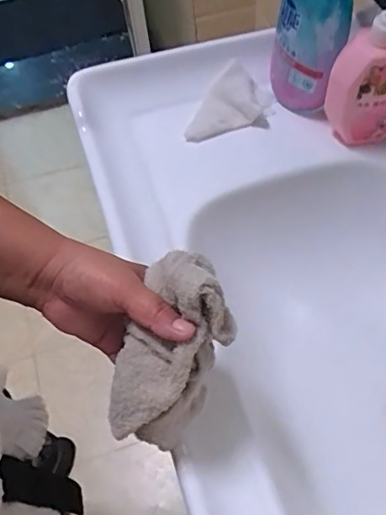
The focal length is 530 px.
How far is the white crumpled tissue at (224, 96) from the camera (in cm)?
67.5
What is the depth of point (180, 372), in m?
0.359
